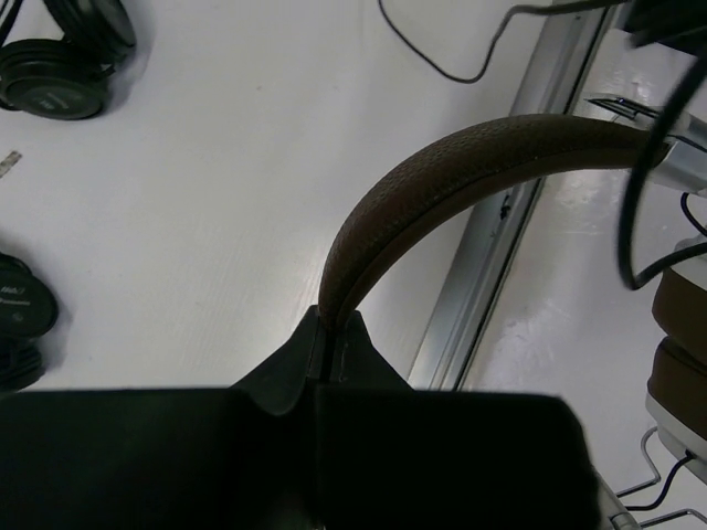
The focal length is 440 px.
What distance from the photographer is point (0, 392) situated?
0.326 meters

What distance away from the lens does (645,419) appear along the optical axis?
34.2cm

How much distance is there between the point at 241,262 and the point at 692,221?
0.353 m

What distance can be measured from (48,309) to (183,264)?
117mm

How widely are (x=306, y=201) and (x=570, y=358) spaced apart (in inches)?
9.67

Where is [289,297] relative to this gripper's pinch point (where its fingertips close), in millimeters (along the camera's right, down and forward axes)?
(-46, 7, 210)

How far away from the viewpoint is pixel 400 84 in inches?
13.45

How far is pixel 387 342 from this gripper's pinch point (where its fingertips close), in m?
0.214

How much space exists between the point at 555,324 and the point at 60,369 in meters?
0.422

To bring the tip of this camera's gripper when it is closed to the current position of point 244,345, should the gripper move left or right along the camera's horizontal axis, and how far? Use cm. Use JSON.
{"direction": "left", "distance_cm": 8.6}

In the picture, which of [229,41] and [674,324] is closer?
[674,324]

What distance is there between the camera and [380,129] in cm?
34.5

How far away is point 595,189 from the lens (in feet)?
1.086

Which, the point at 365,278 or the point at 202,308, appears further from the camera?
the point at 202,308

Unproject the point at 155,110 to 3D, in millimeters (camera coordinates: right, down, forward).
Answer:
(-164, -131, 357)

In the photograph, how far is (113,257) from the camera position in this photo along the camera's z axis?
368 millimetres

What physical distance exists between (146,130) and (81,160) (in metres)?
0.063

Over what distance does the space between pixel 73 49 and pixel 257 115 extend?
13.6 centimetres

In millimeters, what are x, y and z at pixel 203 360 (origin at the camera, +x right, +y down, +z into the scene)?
(-127, 78, 369)

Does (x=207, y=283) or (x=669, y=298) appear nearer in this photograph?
(x=669, y=298)

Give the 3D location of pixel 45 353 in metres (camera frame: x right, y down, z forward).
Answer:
(-0.271, 0.075, 0.378)

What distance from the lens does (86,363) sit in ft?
1.234

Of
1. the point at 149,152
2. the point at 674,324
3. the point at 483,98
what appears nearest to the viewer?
the point at 674,324

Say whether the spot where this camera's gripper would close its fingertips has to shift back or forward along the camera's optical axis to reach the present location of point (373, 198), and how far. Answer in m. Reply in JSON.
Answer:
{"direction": "back", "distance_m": 0.031}

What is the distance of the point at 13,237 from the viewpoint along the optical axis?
0.373 metres

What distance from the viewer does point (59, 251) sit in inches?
14.61

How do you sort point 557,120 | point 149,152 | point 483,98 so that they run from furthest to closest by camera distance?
1. point 149,152
2. point 483,98
3. point 557,120
